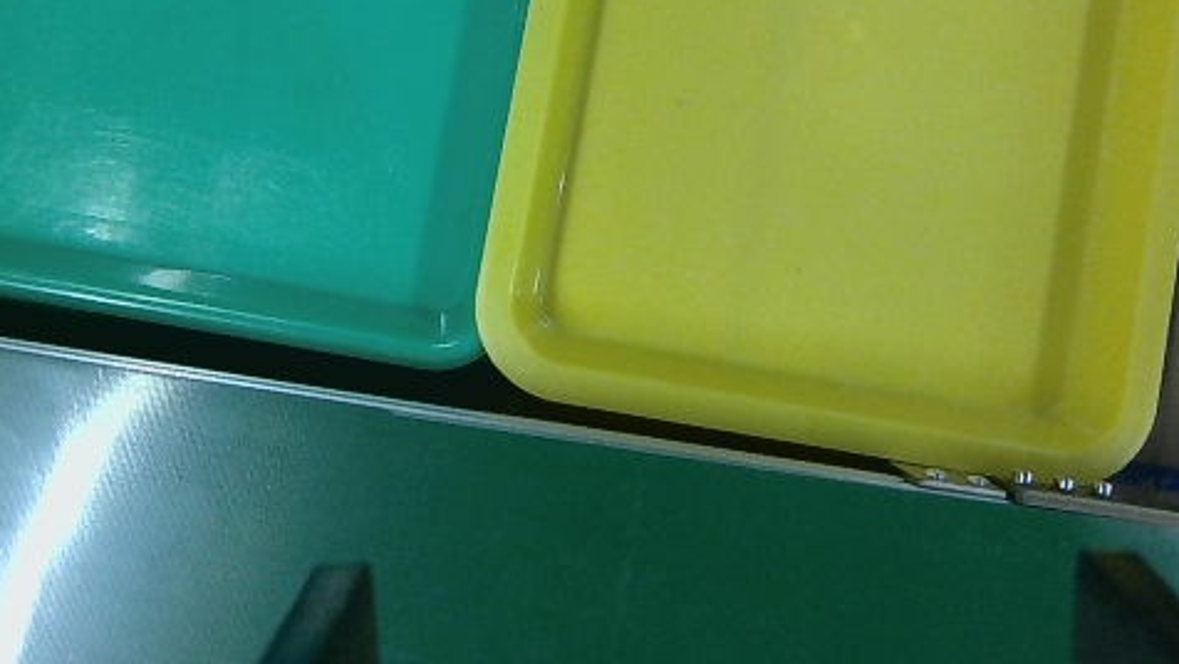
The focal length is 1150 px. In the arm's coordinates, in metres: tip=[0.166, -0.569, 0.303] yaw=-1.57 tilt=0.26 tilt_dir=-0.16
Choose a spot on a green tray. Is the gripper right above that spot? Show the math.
Green tray: pixel (211, 21)
Where the gripper would land: (642, 432)
Gap right in the image ~ -0.167 m
Gap up in the image ~ 0.163 m
Image right, in the arm's axes = (cos(yaw), sin(yaw)) = (cos(-1.57), sin(-1.57)) = (0.001, -1.000)
Image up, in the arm's axes = (-sin(yaw), cos(yaw)) = (1.000, 0.001)
Move = gap right * image right + gap up * image up = -0.167 * (0.001, -1.000) + 0.163 * (1.000, 0.001) = (0.163, 0.167) m
New position = tip + move = (0.166, -0.569) + (0.163, 0.167) = (0.329, -0.402) m
Distance to move = sqrt(0.163**2 + 0.167**2) = 0.233 m
Lined up (within 0.02 m)? 0.233 >= 0.02, so no
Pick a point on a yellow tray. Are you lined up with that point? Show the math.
Yellow tray: pixel (843, 169)
Where the gripper would land: (642, 432)
Gap right in the image ~ 0.086 m
Gap up in the image ~ 0.098 m
Image right, in the arm's axes = (cos(yaw), sin(yaw)) = (cos(-1.57), sin(-1.57)) = (0.001, -1.000)
Image up, in the arm's axes = (-sin(yaw), cos(yaw)) = (1.000, 0.001)
Move = gap right * image right + gap up * image up = 0.086 * (0.001, -1.000) + 0.098 * (1.000, 0.001) = (0.098, -0.086) m
New position = tip + move = (0.166, -0.569) + (0.098, -0.086) = (0.264, -0.655) m
Distance to move = sqrt(0.098**2 + (-0.086)**2) = 0.130 m
Lined up (within 0.02 m)? 0.130 >= 0.02, so no
